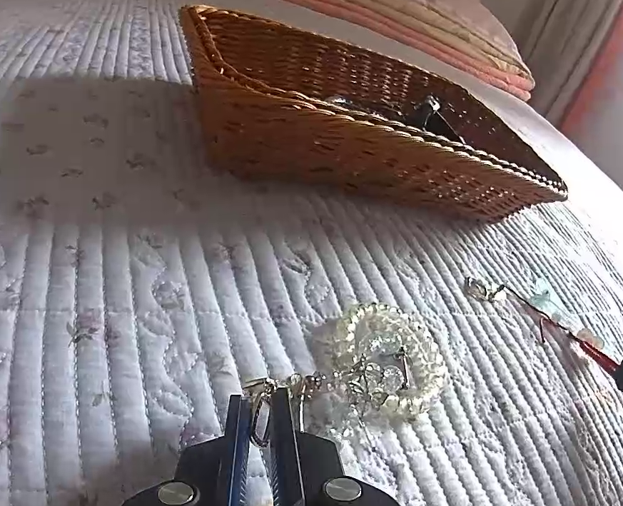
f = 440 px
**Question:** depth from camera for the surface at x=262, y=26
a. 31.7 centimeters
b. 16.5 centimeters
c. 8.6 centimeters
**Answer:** a

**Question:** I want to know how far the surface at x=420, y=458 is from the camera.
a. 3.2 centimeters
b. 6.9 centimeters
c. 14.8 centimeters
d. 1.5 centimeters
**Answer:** c

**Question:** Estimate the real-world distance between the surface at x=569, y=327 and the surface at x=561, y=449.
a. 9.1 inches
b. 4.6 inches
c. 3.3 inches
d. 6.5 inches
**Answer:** b

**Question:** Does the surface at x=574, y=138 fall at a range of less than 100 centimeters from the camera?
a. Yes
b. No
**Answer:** b

